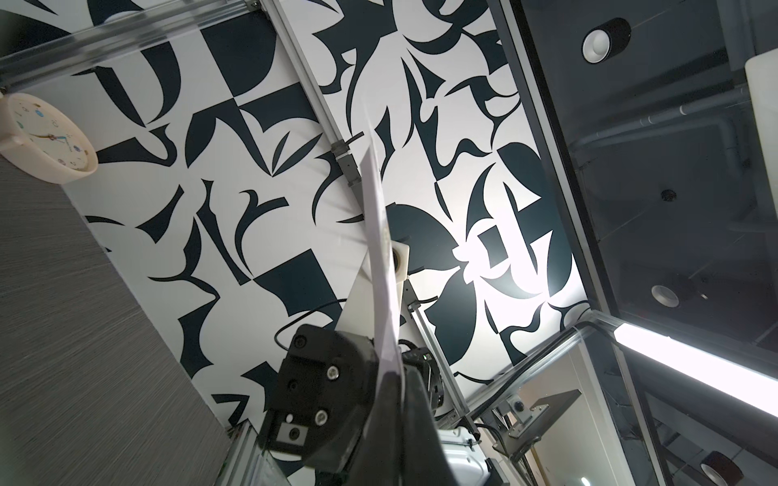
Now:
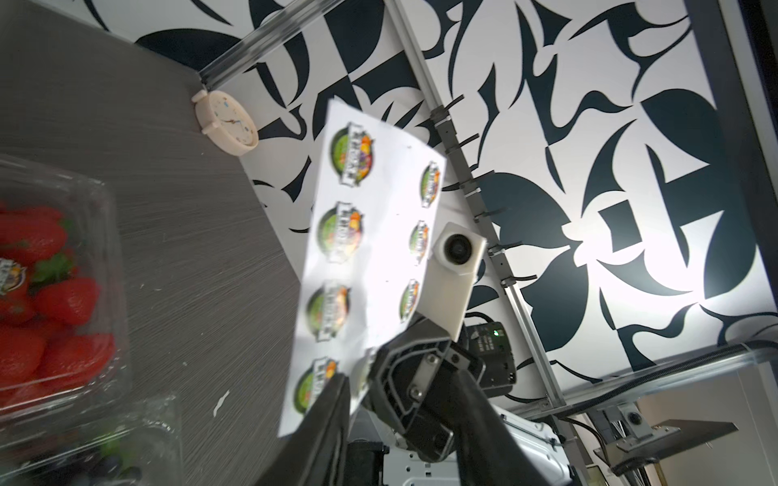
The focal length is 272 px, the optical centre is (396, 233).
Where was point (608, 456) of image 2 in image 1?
[506, 447]
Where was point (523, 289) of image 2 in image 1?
[426, 311]
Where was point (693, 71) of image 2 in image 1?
[525, 131]
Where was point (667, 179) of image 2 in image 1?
[519, 208]
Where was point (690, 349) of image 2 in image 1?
[545, 338]
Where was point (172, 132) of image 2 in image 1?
out of view
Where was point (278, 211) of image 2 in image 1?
[129, 255]
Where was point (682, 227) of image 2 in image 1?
[531, 244]
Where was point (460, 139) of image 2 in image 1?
[361, 172]
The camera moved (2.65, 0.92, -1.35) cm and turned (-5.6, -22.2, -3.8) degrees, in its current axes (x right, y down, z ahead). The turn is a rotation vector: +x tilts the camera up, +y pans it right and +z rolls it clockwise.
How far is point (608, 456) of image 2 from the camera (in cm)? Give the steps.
Same point in image 1: (506, 447)
Lens distortion: small, but non-square pixels can throw off triangulation
Depth ≈ 52.7 cm
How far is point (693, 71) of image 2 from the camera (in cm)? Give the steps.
Same point in image 1: (525, 131)
Lens distortion: small, but non-square pixels can throw off triangulation
Depth ≈ 50.8 cm
